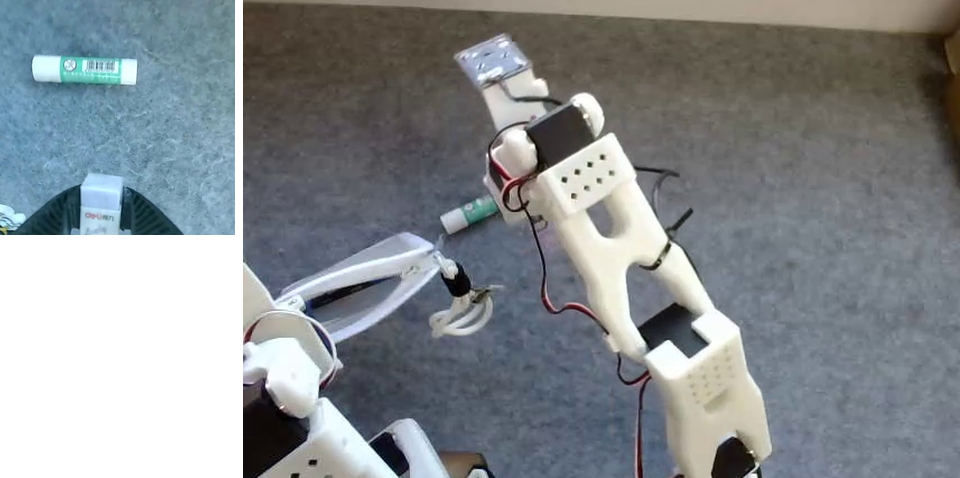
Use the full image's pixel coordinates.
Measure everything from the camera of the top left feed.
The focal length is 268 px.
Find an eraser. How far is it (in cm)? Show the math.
Location: (100, 229)
Edges: (80, 229), (119, 230)
Apparent size = sqrt((119 - 80)**2 + (230 - 229)**2) = 39 px
True size ~ 1.7 cm
Depth = focal length * true size / apparent size = 268 * 1.7 / 39 = 11.7 cm
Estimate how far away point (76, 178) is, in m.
0.236
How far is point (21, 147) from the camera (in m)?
0.235
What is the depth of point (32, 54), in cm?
22.6
